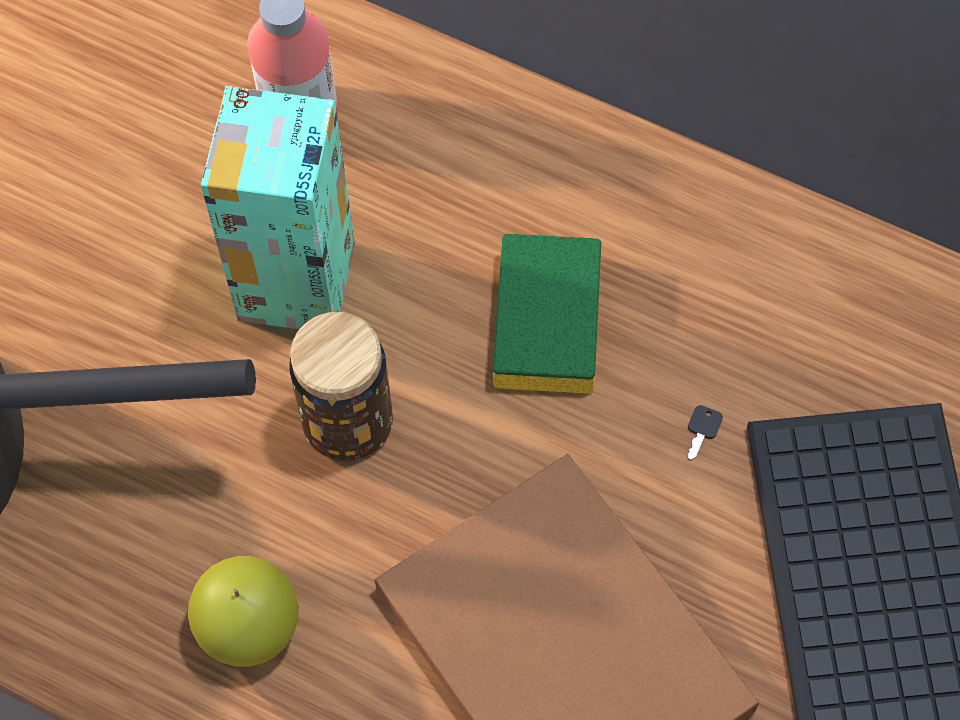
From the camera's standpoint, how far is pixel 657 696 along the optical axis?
1.258 meters

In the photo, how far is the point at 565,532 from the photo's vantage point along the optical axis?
130.4cm

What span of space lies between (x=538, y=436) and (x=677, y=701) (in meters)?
0.207

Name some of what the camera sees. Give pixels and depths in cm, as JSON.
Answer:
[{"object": "key", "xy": [703, 427], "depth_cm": 135.5}]

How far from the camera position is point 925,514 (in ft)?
4.316

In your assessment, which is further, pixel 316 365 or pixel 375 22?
pixel 375 22

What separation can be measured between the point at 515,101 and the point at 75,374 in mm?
406

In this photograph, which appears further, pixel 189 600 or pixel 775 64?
pixel 775 64

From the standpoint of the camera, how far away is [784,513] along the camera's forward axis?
131.4 cm

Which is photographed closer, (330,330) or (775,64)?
(330,330)

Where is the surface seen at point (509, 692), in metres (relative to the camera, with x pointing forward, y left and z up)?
(1.260, -0.018, -0.207)

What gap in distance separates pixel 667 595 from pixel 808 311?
23.8 centimetres

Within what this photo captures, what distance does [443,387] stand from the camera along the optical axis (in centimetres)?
137.3

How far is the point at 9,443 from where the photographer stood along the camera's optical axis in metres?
1.317

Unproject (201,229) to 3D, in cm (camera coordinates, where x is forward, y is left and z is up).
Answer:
(142.7, 19.6, 9.2)

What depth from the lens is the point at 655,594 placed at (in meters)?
1.286

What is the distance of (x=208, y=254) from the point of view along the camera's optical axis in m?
1.419

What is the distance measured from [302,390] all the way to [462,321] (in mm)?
165
